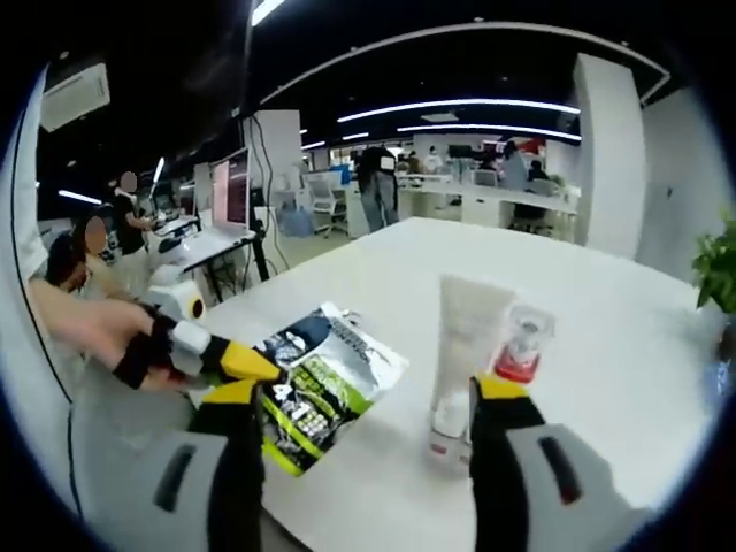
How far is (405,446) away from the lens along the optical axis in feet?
0.704

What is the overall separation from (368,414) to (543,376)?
0.848ft

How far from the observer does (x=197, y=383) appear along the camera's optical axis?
0.562 feet

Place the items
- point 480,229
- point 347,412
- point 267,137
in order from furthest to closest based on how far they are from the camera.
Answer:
point 267,137
point 480,229
point 347,412

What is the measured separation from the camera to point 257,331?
429mm

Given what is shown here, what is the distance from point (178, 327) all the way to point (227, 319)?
0.357m

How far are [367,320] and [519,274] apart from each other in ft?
1.414

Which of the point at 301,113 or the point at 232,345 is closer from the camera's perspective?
the point at 232,345

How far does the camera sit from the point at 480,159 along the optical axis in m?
3.967

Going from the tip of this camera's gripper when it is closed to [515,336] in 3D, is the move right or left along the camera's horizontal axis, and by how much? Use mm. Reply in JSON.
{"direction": "right", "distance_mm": 102}

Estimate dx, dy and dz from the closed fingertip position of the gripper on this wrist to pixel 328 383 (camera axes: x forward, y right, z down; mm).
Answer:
(57, -43, 35)

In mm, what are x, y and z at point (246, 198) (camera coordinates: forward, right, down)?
(561, -316, -203)

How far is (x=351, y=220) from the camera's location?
127.40 inches

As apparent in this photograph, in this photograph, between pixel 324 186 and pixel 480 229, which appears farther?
pixel 324 186

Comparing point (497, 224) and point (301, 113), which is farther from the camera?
point (301, 113)

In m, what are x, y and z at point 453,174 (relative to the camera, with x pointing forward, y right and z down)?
(4.264, 1.733, -1.998)

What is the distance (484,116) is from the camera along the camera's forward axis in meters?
3.844

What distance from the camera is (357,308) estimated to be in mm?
482

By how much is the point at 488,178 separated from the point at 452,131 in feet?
6.355

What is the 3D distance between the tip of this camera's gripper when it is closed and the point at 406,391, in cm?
19.2

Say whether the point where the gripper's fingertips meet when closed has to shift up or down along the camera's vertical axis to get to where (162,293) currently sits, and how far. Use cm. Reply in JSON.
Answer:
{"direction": "up", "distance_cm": 3.6}

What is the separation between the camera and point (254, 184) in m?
3.761

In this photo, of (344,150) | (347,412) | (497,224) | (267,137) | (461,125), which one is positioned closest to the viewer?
(347,412)

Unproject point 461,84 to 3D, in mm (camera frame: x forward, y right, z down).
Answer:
(2966, 1662, -3315)

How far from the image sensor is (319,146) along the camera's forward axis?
15.931 feet

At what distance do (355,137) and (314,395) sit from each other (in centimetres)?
571.9

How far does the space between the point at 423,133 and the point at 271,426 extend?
574.1 cm
